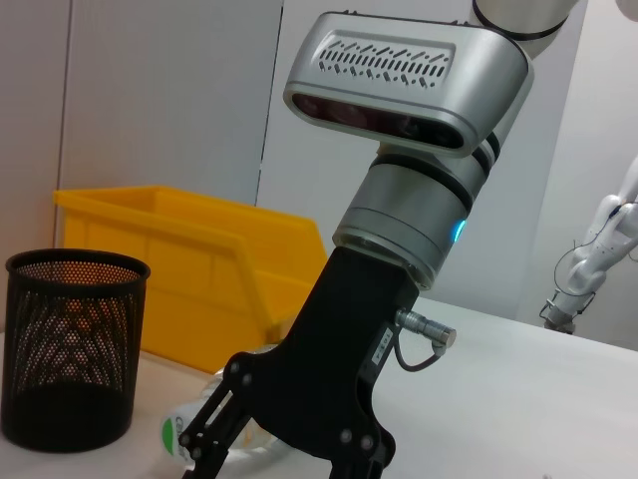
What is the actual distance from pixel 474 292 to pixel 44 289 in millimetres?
628

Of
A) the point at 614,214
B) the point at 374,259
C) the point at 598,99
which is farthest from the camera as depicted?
the point at 598,99

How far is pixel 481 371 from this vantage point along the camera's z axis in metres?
0.590

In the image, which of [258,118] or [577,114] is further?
[577,114]

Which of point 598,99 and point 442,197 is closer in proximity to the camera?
point 442,197

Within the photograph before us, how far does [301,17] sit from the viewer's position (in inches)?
33.52

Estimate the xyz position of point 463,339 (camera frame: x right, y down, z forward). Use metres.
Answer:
(0.166, 0.108, 0.674)

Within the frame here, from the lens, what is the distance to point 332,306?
0.268 metres

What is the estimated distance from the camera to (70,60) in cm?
52.0

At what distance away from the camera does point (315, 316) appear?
0.268 metres

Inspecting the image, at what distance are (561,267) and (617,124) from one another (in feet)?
2.020

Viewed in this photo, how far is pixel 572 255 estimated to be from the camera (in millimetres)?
1927

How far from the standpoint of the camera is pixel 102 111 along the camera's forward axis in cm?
56.8

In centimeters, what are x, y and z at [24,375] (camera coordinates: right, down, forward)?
(-16.4, 7.6, 34.9)

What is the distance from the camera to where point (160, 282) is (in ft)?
1.606

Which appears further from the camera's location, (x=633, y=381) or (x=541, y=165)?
(x=541, y=165)

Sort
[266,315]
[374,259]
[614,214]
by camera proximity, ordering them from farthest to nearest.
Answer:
[614,214] > [266,315] > [374,259]

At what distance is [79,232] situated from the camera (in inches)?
20.27

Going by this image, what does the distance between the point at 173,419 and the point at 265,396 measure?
0.095 meters

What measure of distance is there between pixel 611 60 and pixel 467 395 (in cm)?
202.8

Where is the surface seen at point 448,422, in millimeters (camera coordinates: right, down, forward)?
(105, 140, 473)

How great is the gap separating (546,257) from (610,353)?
5.573ft

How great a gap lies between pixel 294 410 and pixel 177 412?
106mm
